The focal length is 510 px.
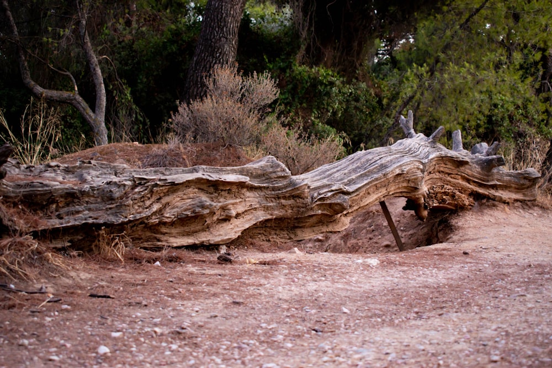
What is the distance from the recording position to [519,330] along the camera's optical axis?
3.04m

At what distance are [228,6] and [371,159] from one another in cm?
643

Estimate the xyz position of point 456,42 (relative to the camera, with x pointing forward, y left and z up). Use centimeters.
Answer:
(1353, -482, 378)

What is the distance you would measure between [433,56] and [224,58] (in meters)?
6.16

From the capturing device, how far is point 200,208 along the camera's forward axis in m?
4.97

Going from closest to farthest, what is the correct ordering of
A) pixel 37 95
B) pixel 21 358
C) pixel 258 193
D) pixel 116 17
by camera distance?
pixel 21 358
pixel 258 193
pixel 37 95
pixel 116 17

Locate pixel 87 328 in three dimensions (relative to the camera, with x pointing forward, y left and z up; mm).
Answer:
(3037, 1127, -865)

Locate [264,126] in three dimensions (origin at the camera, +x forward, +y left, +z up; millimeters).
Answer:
(9367, 219, 1059)

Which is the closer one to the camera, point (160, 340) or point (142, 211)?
point (160, 340)

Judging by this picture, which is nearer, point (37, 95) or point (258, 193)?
point (258, 193)

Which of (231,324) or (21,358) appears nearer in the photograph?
(21,358)

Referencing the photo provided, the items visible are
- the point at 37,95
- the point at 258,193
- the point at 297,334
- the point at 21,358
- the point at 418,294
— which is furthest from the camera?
the point at 37,95

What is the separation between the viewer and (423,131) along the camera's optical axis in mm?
14742

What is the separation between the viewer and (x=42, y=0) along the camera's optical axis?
38.8 ft

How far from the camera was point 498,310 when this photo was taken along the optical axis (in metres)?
3.56

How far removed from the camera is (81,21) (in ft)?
35.9

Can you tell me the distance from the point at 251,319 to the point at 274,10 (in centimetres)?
1655

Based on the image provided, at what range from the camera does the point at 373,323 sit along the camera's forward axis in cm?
345

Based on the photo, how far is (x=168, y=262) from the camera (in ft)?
15.4

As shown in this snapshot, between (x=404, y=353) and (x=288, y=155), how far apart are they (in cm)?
648

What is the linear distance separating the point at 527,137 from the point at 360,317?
380 inches

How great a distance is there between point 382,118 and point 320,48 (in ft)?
8.90

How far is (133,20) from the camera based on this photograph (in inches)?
541
